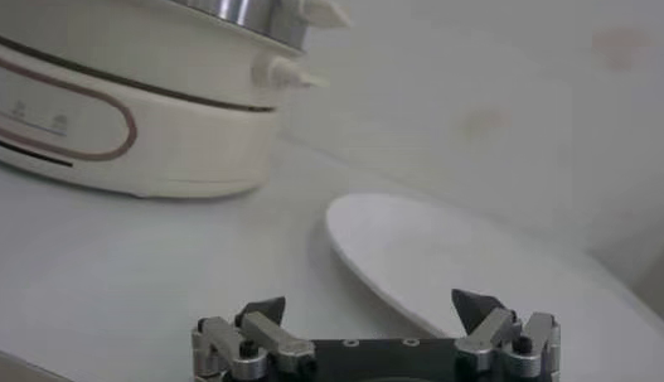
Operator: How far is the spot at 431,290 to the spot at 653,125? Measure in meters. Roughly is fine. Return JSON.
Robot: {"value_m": 0.55}
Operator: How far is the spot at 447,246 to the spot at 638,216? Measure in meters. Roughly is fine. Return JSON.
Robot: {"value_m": 0.44}
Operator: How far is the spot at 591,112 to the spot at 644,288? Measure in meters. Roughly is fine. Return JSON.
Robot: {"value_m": 0.32}
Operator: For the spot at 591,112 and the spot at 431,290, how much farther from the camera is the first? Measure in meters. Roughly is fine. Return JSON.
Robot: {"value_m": 0.31}
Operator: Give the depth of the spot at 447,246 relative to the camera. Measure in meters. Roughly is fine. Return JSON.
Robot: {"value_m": 0.45}
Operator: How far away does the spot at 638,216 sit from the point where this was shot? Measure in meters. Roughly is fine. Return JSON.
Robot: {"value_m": 0.66}
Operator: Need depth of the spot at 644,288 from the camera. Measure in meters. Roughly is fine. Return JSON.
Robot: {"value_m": 0.68}
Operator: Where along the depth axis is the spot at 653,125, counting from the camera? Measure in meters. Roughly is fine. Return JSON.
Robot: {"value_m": 0.63}
